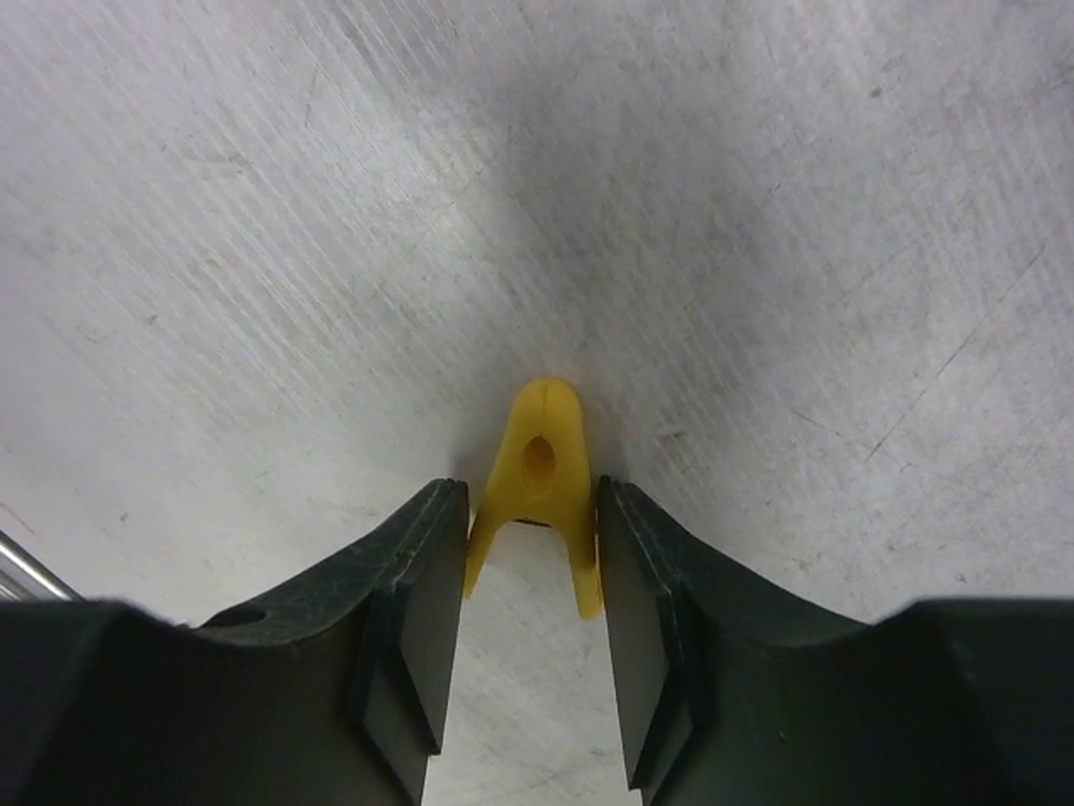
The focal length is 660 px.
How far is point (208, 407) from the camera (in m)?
0.156
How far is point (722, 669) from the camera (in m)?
0.066
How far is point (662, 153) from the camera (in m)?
0.113
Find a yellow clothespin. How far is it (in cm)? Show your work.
Position in the image: (539, 482)
Opposite edges: (482, 499), (593, 499)
Apparent size = 593 - 482 = 111 px
True size ~ 2.3 cm
Depth = focal length * true size / apparent size = 660 * 2.3 / 111 = 13.7 cm
